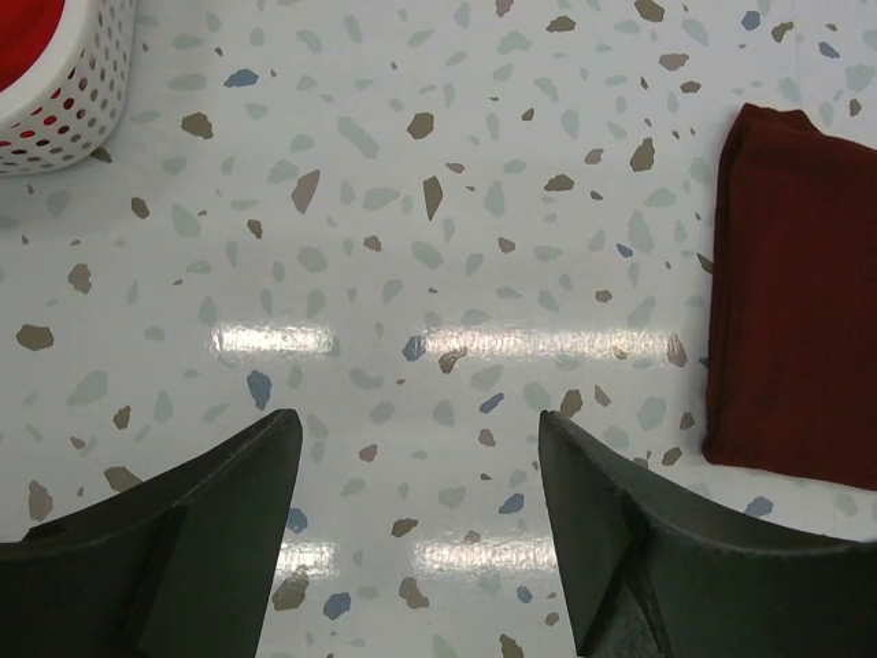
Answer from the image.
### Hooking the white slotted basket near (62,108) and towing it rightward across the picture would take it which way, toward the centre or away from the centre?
Toward the centre

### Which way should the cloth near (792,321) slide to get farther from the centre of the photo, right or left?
Right

